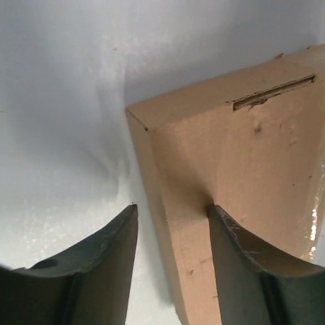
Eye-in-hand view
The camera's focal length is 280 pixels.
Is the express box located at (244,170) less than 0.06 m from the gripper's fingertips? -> Yes.
